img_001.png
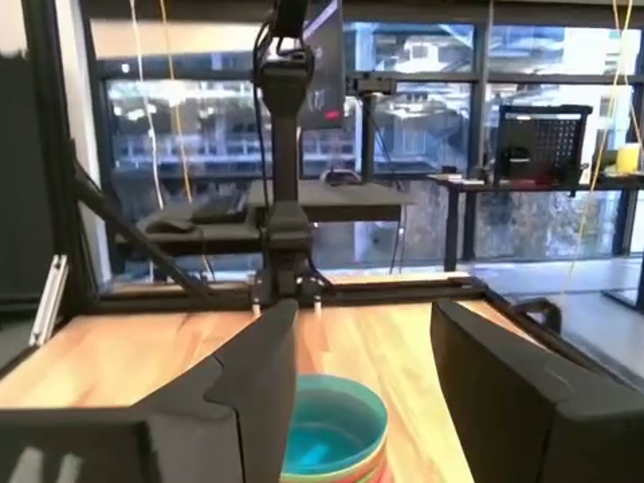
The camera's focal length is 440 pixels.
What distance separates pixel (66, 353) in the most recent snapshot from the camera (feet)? I'd say 2.0 feet.
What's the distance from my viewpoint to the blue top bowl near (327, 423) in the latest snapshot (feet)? Approximately 1.2 feet.
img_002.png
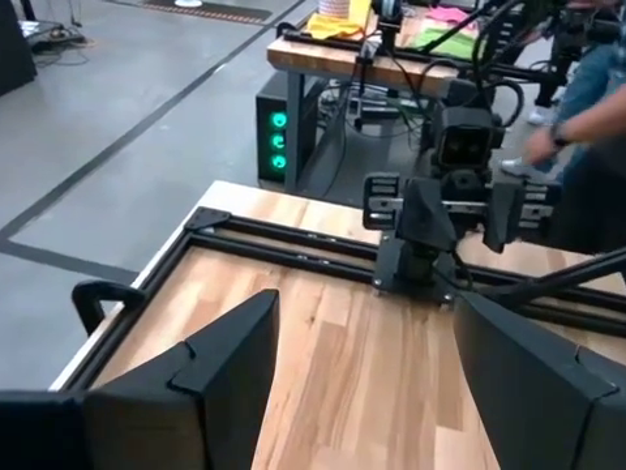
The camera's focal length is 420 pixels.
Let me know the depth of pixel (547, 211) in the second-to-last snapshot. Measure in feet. It's roughly 12.8 feet from the lens.
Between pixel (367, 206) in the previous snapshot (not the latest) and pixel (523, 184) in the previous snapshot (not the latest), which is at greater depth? I think pixel (523, 184) in the previous snapshot (not the latest).
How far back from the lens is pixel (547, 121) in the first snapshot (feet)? 8.1 feet from the camera.
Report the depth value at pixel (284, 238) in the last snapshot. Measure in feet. Roughly 2.4 feet.
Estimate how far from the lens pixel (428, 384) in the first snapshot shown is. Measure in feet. Maybe 1.8 feet.
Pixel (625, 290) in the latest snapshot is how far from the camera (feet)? Maybe 2.1 feet.
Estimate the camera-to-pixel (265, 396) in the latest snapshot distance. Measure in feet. About 0.3 feet from the camera.
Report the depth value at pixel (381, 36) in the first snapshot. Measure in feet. The camera is 11.1 feet from pixel (381, 36) in the first snapshot.
